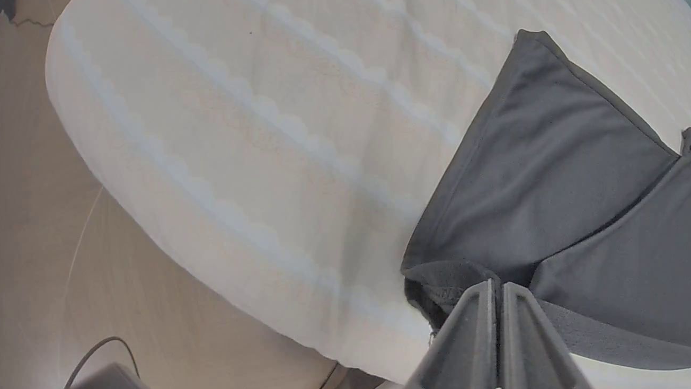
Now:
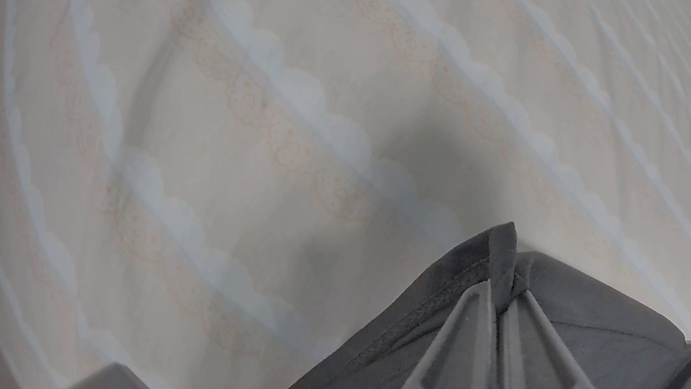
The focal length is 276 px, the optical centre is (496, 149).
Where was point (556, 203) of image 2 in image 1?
[563, 49]
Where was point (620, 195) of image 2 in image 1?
[592, 52]
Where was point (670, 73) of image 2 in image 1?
[611, 3]
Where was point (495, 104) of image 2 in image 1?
[529, 11]
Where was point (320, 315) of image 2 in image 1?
[493, 72]
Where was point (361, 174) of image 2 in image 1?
[494, 29]
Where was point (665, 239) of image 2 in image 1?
[626, 80]
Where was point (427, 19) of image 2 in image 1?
out of view
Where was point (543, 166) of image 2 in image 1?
[554, 34]
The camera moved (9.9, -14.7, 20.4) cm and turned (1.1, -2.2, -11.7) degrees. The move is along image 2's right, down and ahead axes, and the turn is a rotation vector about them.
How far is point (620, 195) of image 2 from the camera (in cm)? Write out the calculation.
In image 1: (592, 52)
Lens distortion: too large to triangulate
Estimated depth: about 20.5 cm
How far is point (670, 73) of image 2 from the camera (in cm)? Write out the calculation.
In image 1: (611, 3)
Lens distortion: too large to triangulate
Estimated depth: about 31.5 cm
